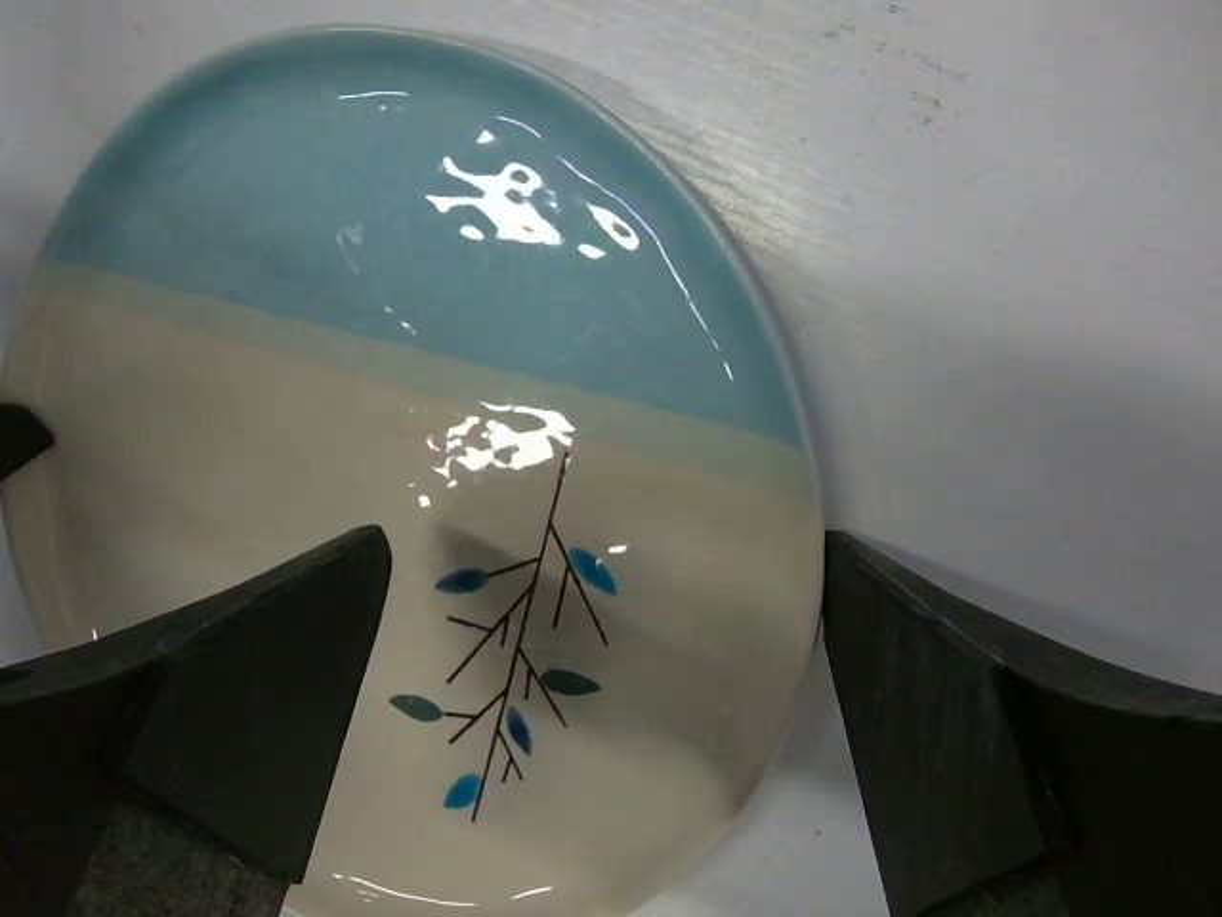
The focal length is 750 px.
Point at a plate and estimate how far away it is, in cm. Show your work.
Position in the image: (371, 277)
Edge pixels: (115, 137), (732, 815)
Apparent size = sqrt((732 - 115)^2 + (815 - 137)^2) = 917 px
Actual size ≈ 20.6 cm
Depth = focal length * actual size / apparent size = 750 * 20.6 / 917 = 16.8 cm
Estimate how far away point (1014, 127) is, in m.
0.128
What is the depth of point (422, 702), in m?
0.174
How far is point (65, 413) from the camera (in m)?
0.191
